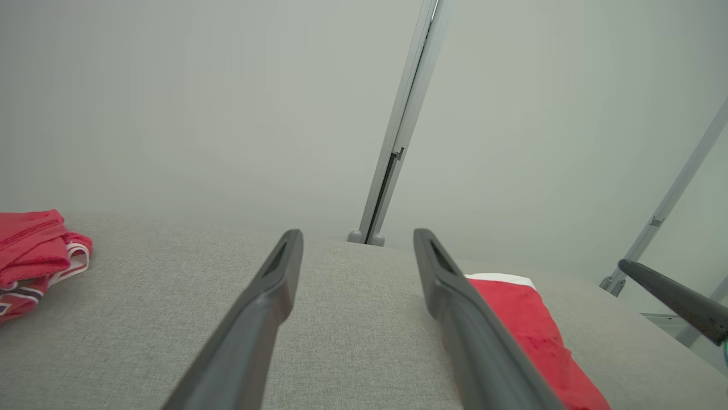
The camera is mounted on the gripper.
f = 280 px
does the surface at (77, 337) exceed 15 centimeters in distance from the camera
Yep
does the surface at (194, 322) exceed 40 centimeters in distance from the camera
Nope
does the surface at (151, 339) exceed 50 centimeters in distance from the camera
Nope
